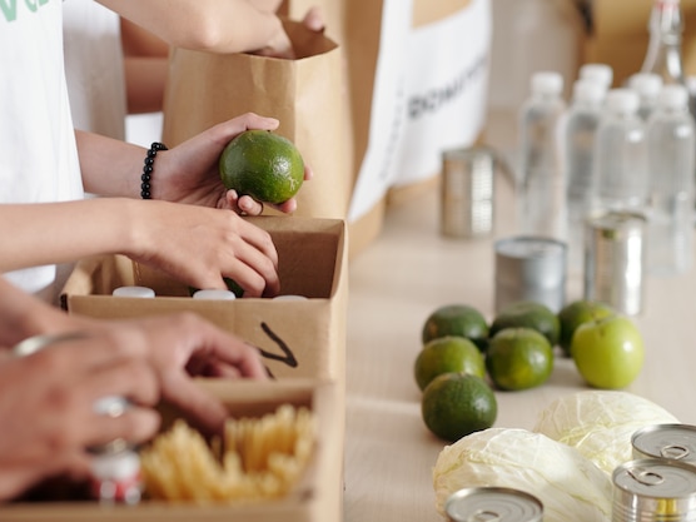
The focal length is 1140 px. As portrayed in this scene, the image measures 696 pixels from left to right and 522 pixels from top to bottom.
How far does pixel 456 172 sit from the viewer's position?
6.52ft

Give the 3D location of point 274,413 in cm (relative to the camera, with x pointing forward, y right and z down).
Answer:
(75, -5, 10)

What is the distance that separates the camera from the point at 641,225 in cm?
161

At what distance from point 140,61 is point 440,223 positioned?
0.71 meters

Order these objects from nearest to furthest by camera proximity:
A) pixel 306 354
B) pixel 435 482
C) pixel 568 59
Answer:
pixel 306 354, pixel 435 482, pixel 568 59

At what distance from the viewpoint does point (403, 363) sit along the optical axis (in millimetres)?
1508

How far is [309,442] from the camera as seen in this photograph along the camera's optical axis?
0.68 meters

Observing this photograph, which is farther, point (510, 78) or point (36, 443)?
point (510, 78)

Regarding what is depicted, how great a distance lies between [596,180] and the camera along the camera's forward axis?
1.98 meters

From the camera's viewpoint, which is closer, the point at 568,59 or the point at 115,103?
the point at 115,103

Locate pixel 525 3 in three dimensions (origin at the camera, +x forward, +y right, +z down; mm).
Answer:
(2955, 458, -666)

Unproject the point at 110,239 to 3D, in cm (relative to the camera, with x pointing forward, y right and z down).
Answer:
(93, -19, -2)

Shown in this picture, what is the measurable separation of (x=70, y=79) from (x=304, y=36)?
0.30m

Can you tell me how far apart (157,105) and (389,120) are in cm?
37

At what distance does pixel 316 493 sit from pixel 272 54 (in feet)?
2.81

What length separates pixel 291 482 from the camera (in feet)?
2.15

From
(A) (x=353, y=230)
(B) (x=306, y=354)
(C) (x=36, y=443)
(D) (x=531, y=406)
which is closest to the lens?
(C) (x=36, y=443)

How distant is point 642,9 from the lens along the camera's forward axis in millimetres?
2545

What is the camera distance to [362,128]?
1.75 m

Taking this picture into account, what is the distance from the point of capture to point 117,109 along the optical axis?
4.92 ft

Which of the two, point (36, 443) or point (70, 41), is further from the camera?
point (70, 41)

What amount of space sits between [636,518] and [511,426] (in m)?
0.41

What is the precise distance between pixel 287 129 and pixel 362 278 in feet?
2.01
